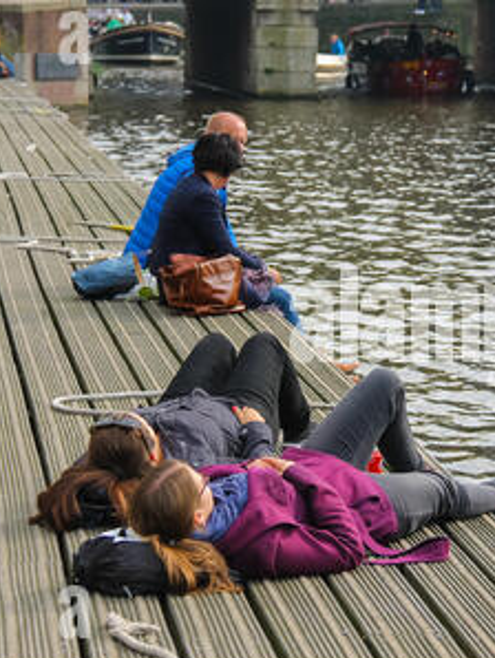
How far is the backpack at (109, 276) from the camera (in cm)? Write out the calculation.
Edge pixels: (73, 287), (139, 267)
True size ≈ 39.0 cm
Apparent size = √((139 - 73)² + (287 - 267)²) = 69 px
Focal length ≈ 1600 px
Depth = focal length × true size / apparent size = 1600 × 39.0 / 69 = 904.3 cm
